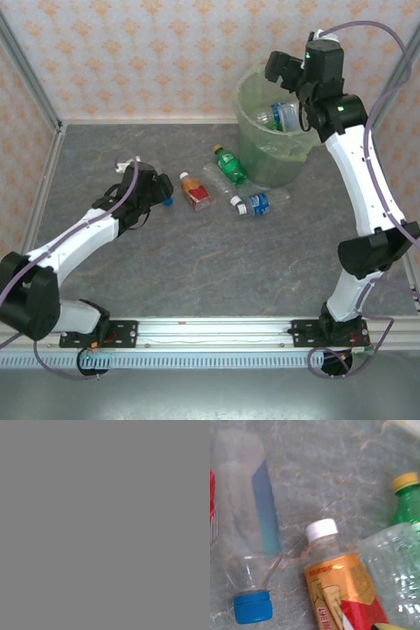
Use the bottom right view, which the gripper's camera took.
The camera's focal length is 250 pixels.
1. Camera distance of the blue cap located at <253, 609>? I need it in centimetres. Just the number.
18.5
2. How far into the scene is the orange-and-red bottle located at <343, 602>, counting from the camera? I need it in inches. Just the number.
8.5
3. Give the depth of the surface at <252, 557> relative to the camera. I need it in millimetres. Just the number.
194
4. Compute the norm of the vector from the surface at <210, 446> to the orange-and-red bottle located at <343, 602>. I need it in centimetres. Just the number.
20.6
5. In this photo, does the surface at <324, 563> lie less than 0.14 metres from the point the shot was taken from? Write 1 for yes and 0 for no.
0
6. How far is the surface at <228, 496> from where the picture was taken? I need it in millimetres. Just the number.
198
